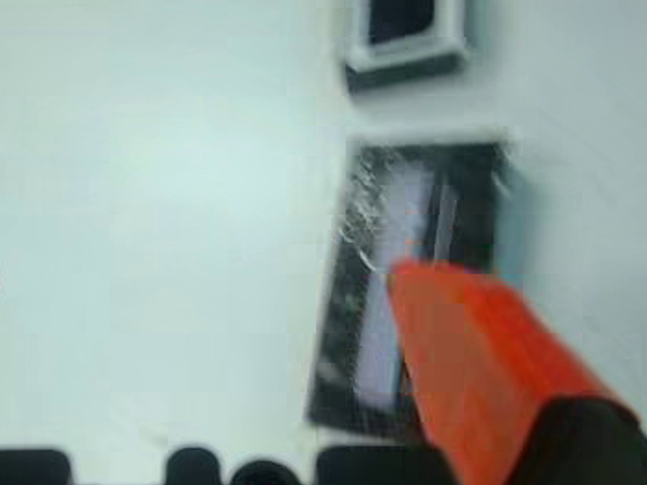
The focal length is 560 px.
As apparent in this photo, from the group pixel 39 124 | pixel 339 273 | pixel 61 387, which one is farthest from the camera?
pixel 39 124

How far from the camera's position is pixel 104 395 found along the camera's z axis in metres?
0.250

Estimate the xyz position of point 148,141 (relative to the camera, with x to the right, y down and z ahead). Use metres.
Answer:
(-0.092, -0.054, 0.294)

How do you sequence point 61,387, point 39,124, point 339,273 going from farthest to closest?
point 39,124 → point 61,387 → point 339,273

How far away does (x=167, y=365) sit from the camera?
0.247 m

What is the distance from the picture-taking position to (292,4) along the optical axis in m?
0.295

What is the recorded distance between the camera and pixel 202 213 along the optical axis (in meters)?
0.269

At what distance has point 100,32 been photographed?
1.096 ft

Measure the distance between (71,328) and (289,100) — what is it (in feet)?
0.513

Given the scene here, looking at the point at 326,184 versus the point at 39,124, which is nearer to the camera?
the point at 326,184

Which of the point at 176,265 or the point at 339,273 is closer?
the point at 339,273

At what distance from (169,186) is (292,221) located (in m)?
0.072

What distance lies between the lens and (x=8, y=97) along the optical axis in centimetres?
34.2

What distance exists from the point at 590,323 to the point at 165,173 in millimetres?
194

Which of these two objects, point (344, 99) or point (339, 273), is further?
point (344, 99)

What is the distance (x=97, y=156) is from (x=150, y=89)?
0.152 feet

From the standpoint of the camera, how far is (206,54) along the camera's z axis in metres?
0.301

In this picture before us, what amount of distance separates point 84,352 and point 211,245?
0.283 ft

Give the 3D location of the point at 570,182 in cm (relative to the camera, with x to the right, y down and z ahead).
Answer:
(8.5, -2.0, 22.8)

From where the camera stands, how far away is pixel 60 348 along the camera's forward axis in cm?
26.6

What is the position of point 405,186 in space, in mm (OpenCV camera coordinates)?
(28, -19, 216)

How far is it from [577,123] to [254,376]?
0.153 metres

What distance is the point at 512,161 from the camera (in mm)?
236
